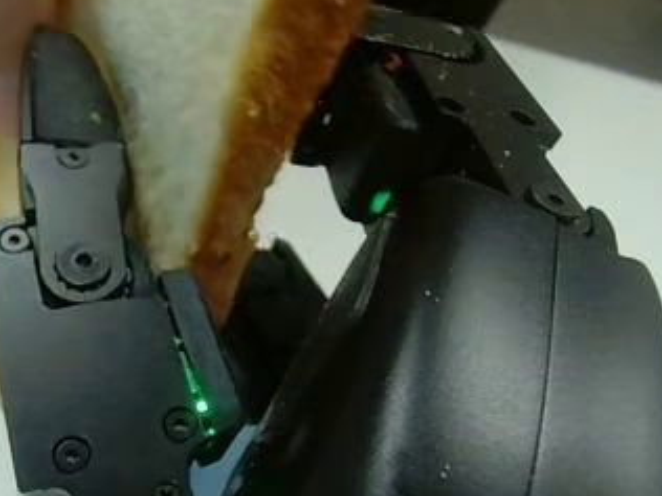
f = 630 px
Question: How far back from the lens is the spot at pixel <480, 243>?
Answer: Around 0.076m

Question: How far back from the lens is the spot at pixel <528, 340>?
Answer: Around 0.069m

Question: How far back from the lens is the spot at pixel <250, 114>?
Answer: Around 0.093m

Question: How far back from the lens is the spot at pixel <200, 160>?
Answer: Around 0.091m

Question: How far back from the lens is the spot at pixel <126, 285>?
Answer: Around 0.077m

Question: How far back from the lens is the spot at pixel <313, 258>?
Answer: Around 0.287m

